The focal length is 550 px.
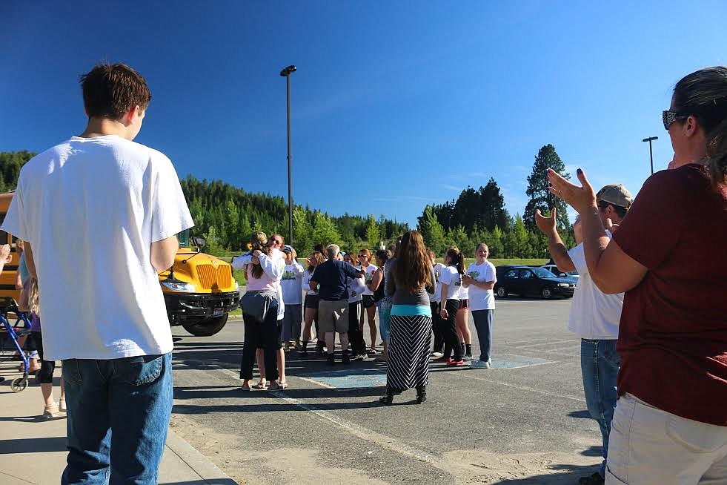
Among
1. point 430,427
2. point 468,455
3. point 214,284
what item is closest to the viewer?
point 468,455

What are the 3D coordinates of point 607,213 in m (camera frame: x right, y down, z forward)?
(1.67, -0.20, 3.79)

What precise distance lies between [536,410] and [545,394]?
80 cm

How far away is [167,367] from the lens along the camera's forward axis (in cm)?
208

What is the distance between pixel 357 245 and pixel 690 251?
67334 mm

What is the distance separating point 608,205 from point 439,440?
260cm

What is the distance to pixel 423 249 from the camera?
6902 millimetres

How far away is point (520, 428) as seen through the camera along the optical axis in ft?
17.9

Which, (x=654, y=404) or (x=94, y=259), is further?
(x=94, y=259)

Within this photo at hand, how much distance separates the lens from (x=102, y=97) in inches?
85.0

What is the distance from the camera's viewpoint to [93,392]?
2.01 m

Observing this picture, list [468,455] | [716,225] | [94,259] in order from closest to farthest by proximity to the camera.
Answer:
1. [716,225]
2. [94,259]
3. [468,455]

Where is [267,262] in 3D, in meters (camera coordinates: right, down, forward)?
(-1.18, 0.25, 6.80)

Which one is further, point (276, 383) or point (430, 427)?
point (276, 383)

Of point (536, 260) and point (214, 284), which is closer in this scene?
point (214, 284)

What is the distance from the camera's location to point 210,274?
11742 mm

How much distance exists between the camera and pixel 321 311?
9445 mm

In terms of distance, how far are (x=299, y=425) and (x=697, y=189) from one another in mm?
4692

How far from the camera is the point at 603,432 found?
12.4 ft

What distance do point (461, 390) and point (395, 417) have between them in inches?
59.3

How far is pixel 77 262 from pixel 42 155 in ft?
1.47

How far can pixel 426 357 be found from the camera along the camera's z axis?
6.59 meters

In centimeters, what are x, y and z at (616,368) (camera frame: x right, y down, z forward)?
(171, 86, 375)
